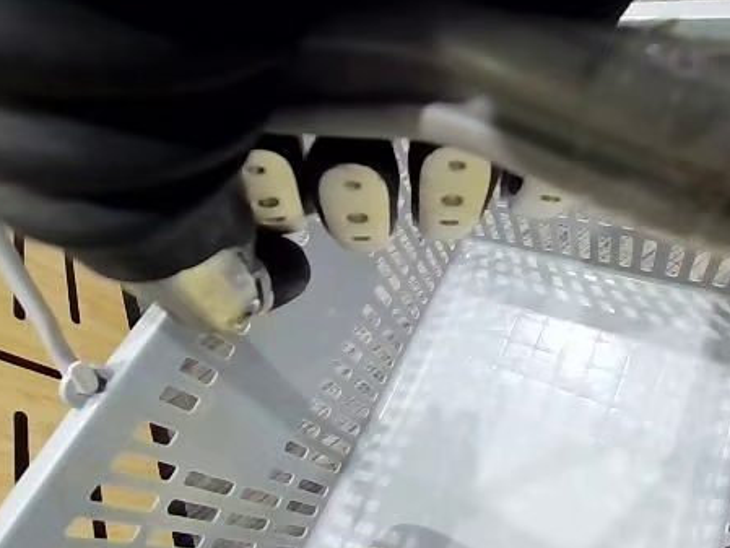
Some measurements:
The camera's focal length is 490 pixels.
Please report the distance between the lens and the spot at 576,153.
5.9 cm

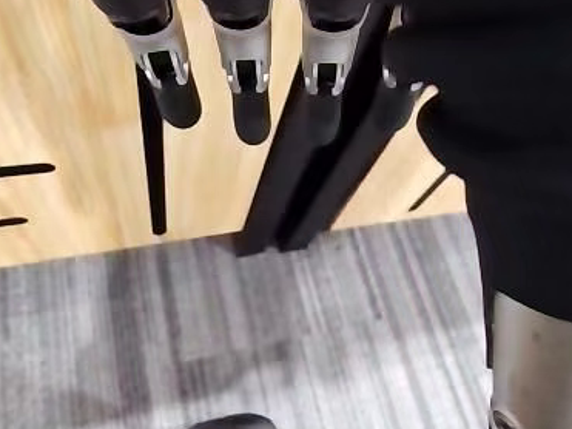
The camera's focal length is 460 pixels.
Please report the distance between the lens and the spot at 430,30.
6.4 cm

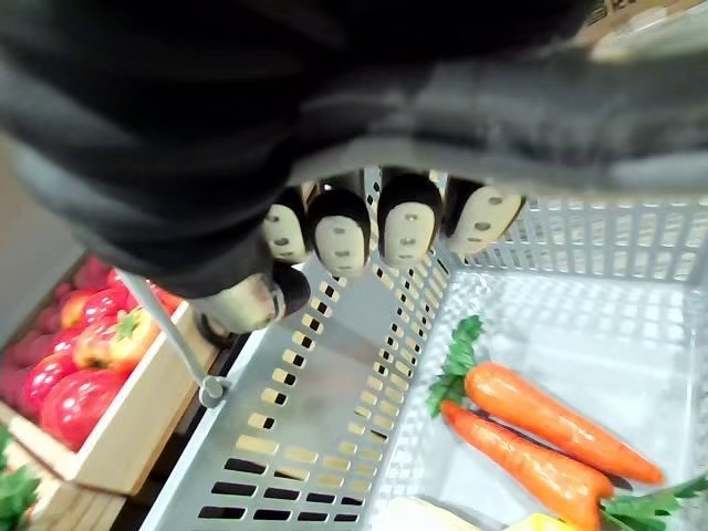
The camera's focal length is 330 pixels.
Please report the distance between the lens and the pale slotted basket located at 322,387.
22.9 cm

